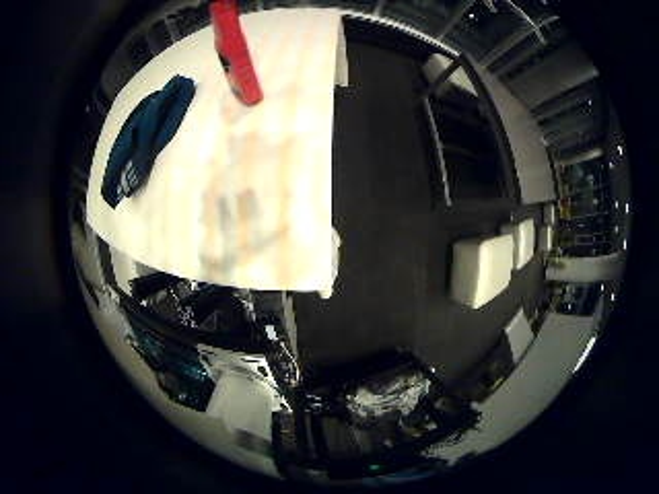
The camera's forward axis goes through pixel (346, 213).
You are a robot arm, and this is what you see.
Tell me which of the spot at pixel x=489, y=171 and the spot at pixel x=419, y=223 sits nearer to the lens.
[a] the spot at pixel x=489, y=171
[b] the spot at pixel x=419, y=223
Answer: b
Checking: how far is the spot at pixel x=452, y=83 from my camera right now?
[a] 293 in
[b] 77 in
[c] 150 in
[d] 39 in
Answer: d
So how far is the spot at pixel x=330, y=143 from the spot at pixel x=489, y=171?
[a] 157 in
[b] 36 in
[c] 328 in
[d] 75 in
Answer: d
